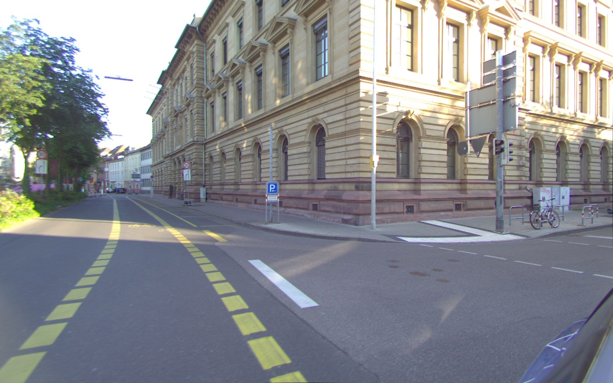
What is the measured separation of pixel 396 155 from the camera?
13133 millimetres

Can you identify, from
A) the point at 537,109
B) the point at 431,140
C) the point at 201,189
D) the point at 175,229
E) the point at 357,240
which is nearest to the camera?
the point at 357,240

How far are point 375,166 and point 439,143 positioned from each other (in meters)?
4.77

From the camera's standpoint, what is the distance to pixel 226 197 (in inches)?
995

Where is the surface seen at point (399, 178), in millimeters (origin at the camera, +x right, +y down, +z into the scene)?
(4047, -386, 13190)

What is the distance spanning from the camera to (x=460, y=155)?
615 inches

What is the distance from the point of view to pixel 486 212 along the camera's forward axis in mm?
15571

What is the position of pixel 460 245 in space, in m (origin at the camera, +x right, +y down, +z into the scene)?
(4.43, 1.55, 8.91)

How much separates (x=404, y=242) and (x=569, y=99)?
752 inches

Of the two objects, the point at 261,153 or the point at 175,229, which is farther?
the point at 261,153

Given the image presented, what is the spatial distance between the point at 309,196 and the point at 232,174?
36.1 feet

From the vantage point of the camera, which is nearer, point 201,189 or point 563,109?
point 563,109

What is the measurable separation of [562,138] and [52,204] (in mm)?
32092

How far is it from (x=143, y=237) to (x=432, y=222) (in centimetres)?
1056

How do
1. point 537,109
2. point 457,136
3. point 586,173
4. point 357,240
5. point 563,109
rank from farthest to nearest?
point 586,173 → point 563,109 → point 537,109 → point 457,136 → point 357,240

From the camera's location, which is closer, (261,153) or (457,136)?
(457,136)

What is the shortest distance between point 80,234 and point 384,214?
1078cm

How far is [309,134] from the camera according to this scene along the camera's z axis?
613 inches

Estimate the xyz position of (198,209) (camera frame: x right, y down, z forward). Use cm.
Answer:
(-723, 144, 2208)

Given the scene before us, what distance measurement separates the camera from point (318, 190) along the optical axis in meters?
15.4

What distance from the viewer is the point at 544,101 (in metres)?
19.0

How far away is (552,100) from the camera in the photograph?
64.2 feet

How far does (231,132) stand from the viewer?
24.4 metres
